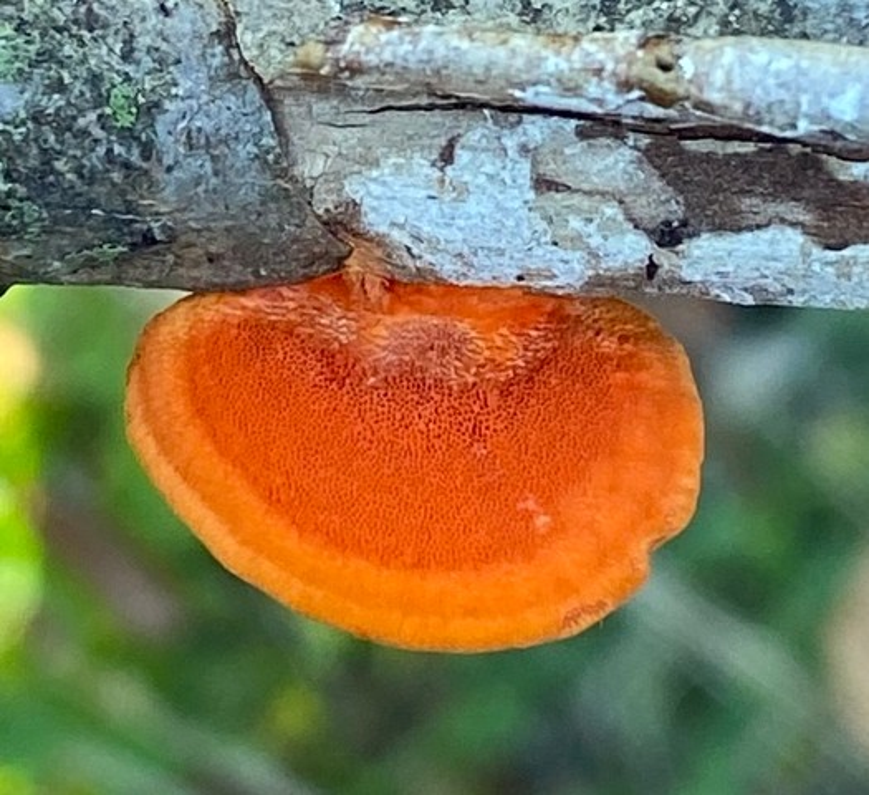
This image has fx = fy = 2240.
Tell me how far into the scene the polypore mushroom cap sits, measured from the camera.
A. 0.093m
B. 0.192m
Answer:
B
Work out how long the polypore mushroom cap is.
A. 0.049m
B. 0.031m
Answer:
A
